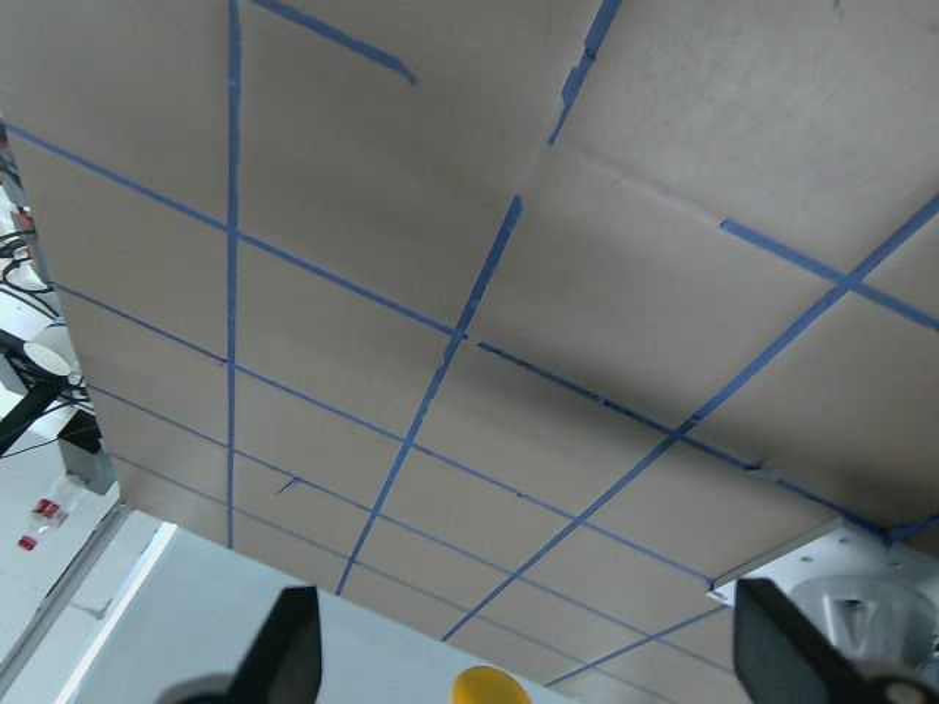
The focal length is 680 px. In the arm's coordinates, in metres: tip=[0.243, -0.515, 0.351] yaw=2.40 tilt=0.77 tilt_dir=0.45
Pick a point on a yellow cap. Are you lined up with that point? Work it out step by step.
Yellow cap: pixel (493, 681)
Where the gripper would land if it went straight down: (698, 35)
Gap right in the image: about -0.014 m
Gap up in the image: about -0.137 m
Image right, in the arm's axes = (cos(yaw), sin(yaw)) = (cos(2.40), sin(2.40)) = (-0.737, 0.675)
Image up, in the arm's axes = (-sin(yaw), cos(yaw)) = (-0.675, -0.737)
Move = gap right * image right + gap up * image up = -0.014 * (-0.737, 0.675) + (-0.137) * (-0.675, -0.737) = (0.103, 0.092) m
New position = tip + move = (0.243, -0.515) + (0.103, 0.092) = (0.346, -0.423) m
Length of the move = sqrt(0.103^2 + 0.092^2) = 0.138 m
Lined up (within 0.02 m)? 0.138 >= 0.02, so no
